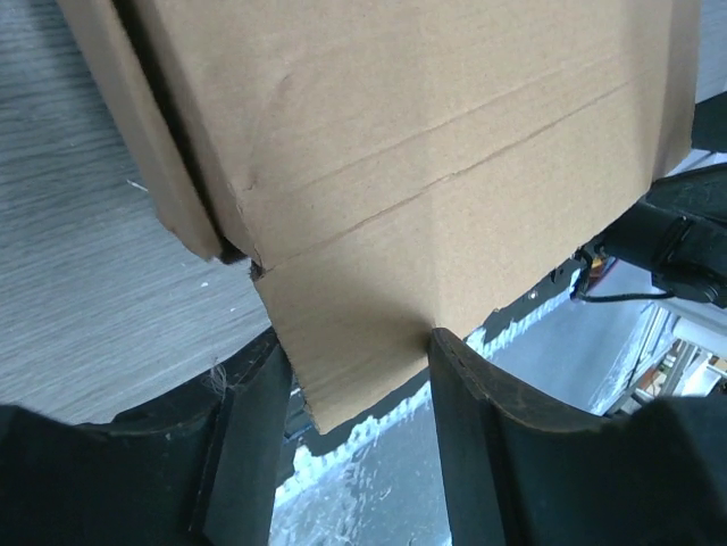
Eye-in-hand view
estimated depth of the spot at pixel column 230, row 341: 24.2 centimeters.
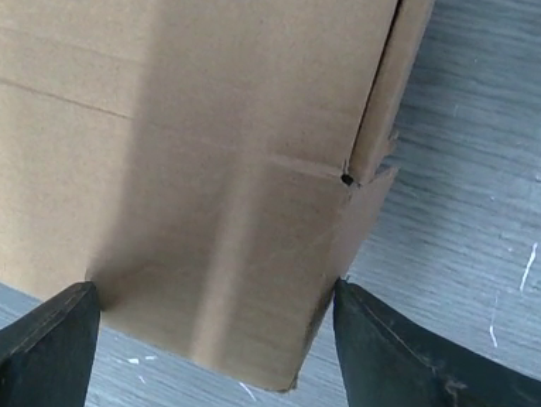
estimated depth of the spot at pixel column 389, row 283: 19.5 centimeters.
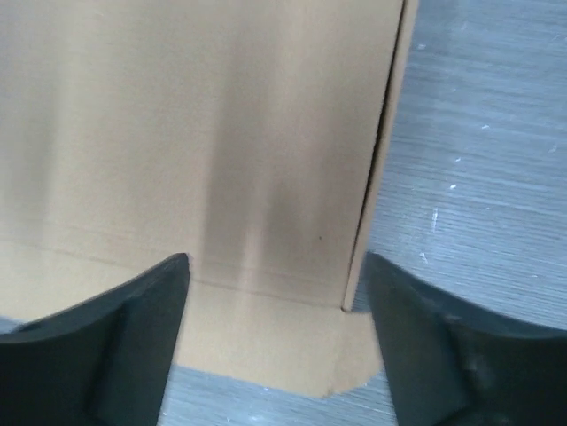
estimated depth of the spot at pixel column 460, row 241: 23.4 centimeters.
